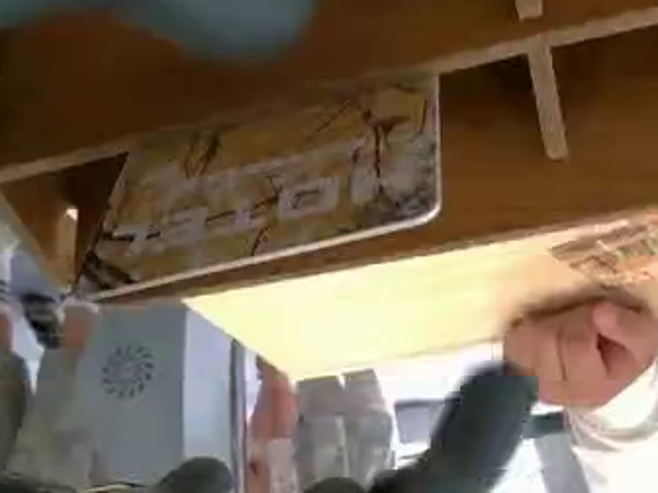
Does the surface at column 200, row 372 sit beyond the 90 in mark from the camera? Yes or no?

No.

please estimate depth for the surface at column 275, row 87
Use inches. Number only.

5.9

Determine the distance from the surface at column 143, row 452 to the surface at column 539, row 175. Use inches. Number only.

49.4

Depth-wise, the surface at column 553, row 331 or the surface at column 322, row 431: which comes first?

surface at column 553, row 331

